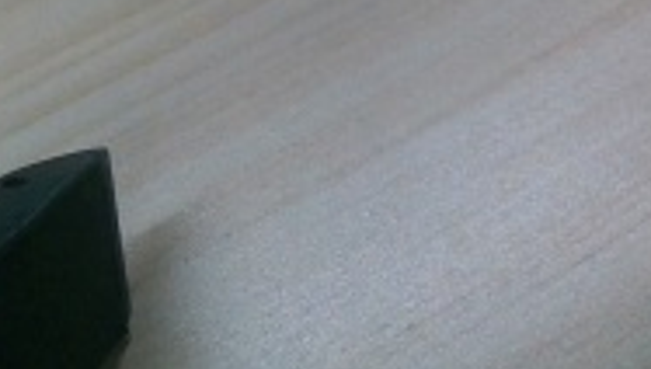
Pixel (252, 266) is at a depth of 3.9 in.
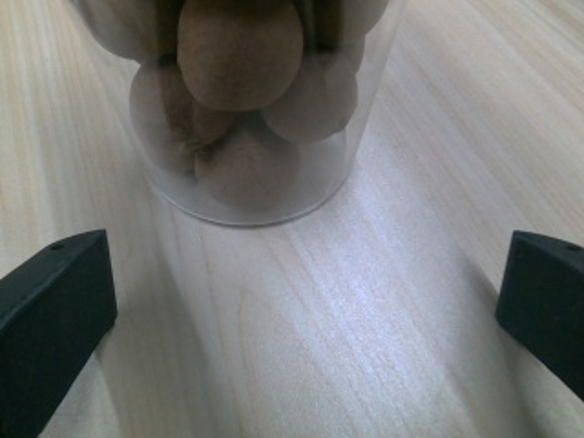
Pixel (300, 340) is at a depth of 4.3 in.
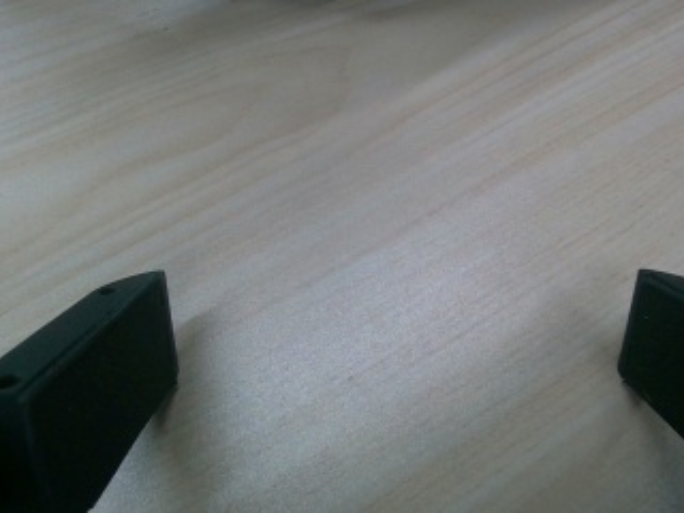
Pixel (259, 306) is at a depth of 4.0 in.
